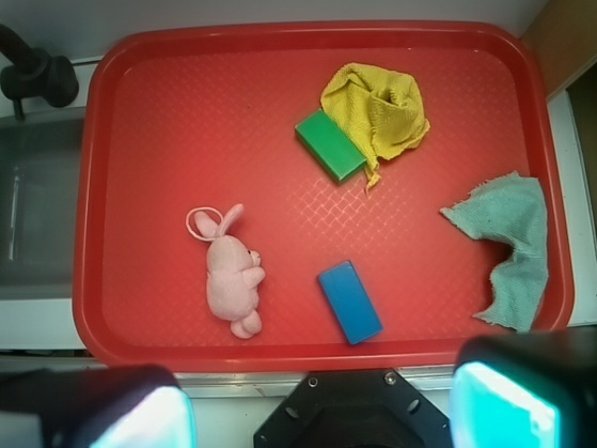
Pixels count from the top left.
How wide must the gripper open to fit around the blue block near x=349, y=302? -> The blue block near x=349, y=302 measures 1.2 in across.
Length of the blue block near x=349, y=302 (longest side)? -> At its longest, the blue block near x=349, y=302 measures roughly 2.4 in.
What's the range from the camera to the teal cloth near x=528, y=240? -> The image puts the teal cloth near x=528, y=240 at a depth of 10.9 in.
Check which of the pink bunny and the red tray is farther from the camera. -> Of the two, the pink bunny and the red tray, the farther is the red tray.
gripper aperture needed for the green block near x=331, y=144? -> Edge to edge, the green block near x=331, y=144 spans 1.2 in.
How long does the green block near x=331, y=144 measure from end to end? -> Along its longest axis, the green block near x=331, y=144 measures 2.4 in.
